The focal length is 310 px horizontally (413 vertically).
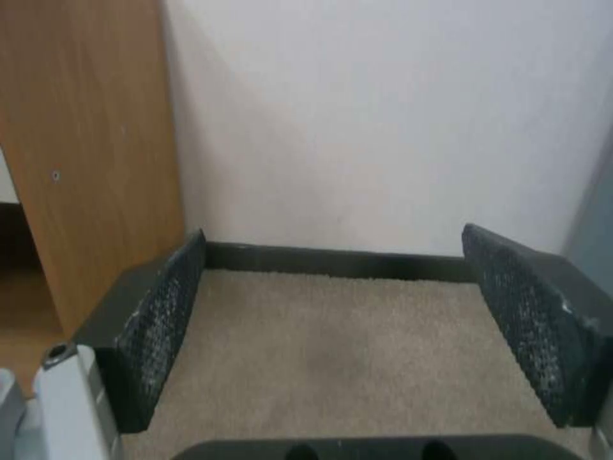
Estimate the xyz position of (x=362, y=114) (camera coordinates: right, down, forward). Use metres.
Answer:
(0.106, -0.167, 0.595)

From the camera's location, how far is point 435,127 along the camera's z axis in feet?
2.00

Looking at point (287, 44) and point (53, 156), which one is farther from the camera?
point (287, 44)

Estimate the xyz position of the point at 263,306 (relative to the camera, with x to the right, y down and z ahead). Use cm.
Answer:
(-9.1, 12.0, 64.6)

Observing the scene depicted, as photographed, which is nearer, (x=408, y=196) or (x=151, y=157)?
(x=151, y=157)

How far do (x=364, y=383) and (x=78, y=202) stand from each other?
0.47 meters

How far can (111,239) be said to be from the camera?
1.387 feet

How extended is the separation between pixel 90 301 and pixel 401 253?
59.4cm

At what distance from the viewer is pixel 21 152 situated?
28.3 cm

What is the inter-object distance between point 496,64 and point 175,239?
666mm

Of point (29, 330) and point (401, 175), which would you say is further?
point (401, 175)

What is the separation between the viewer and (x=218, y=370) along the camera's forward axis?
0.53 metres

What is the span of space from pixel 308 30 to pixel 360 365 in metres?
0.46

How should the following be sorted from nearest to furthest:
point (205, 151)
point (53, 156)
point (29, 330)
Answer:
point (53, 156) → point (29, 330) → point (205, 151)

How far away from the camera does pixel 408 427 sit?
489 mm

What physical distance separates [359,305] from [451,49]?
1.350 feet

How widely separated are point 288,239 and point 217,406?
0.30 meters

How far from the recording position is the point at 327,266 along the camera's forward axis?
0.72 metres

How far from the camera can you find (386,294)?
0.70 m

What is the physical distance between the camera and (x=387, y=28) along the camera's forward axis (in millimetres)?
538

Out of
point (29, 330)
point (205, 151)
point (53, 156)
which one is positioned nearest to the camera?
point (53, 156)

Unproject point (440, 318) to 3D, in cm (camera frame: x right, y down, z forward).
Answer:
(28.7, 14.3, 66.5)

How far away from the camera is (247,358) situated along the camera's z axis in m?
0.55
